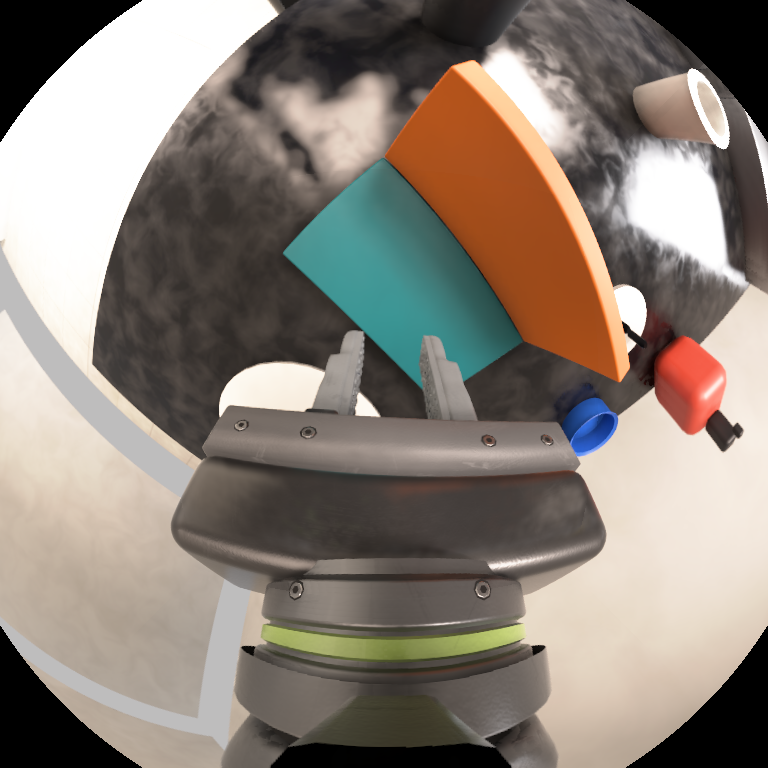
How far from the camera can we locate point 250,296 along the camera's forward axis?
0.263 meters

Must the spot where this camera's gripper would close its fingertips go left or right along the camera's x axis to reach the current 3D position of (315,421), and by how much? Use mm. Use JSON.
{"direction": "left", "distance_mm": 24}

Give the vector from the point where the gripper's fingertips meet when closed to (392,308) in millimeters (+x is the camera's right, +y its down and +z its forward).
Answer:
(3, -47, 79)

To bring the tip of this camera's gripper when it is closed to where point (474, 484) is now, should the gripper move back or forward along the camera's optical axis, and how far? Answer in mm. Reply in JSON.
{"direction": "back", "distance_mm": 103}

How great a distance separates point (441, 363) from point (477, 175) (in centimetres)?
11.2

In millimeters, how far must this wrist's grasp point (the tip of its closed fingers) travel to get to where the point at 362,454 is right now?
104

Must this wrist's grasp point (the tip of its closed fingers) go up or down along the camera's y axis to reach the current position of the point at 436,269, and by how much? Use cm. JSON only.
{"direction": "up", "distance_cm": 7.7}

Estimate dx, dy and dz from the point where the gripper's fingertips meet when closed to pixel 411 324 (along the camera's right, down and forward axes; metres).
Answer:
(0.021, -0.034, 0.088)

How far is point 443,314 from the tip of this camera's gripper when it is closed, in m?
0.105

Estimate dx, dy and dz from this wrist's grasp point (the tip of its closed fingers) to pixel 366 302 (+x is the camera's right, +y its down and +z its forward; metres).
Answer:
(-0.021, -0.052, 0.076)

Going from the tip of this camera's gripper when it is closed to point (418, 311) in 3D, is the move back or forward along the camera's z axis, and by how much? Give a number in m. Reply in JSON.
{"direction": "forward", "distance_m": 0.081}

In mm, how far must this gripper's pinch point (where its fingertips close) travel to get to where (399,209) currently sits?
122

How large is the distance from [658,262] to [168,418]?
80.3cm

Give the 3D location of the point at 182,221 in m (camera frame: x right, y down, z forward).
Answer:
(-0.221, -0.178, 0.204)

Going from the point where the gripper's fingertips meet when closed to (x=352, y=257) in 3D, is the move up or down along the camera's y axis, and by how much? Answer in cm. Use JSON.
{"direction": "up", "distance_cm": 8.6}

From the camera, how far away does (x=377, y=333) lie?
0.843 ft

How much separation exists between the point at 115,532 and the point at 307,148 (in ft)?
11.829

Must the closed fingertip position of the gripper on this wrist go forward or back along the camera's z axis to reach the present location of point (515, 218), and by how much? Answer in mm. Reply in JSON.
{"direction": "back", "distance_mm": 37}

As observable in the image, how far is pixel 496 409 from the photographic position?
1.150ft

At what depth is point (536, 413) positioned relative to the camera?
35.5cm
